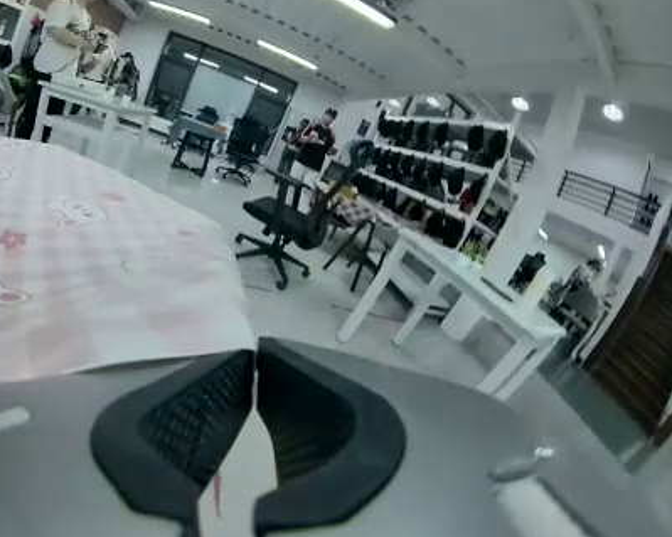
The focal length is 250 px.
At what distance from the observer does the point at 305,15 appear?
2523 mm

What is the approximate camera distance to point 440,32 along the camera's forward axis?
2134 millimetres

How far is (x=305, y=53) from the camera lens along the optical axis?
11.668 feet

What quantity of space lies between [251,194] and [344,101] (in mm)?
2953

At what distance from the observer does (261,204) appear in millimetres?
1639

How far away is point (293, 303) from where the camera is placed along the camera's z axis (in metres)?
1.66

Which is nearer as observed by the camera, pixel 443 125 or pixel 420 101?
pixel 443 125

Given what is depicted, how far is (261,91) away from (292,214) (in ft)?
12.55

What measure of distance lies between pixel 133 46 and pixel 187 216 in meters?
5.91

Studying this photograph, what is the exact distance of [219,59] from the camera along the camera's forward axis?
3377 millimetres

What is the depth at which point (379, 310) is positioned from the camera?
224.1 centimetres

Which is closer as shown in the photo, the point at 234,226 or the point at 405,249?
the point at 405,249

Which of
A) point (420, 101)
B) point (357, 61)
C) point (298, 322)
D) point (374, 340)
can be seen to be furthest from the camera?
point (420, 101)

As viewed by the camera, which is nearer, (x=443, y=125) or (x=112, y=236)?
(x=112, y=236)

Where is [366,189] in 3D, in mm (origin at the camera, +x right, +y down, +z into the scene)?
(426, -1020, 3293)

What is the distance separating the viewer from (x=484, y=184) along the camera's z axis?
1.96m

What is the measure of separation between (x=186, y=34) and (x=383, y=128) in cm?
421.8

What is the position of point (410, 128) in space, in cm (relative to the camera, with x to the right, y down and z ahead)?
(95.4, -158.9, 276.9)

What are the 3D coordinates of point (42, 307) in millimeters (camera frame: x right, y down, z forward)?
(-201, 43, 107)

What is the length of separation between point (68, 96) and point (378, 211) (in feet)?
9.61

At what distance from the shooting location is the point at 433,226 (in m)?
2.34

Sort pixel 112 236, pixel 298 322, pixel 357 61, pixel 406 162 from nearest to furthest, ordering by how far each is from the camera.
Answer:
pixel 112 236
pixel 298 322
pixel 406 162
pixel 357 61

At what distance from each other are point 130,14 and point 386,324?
6675mm
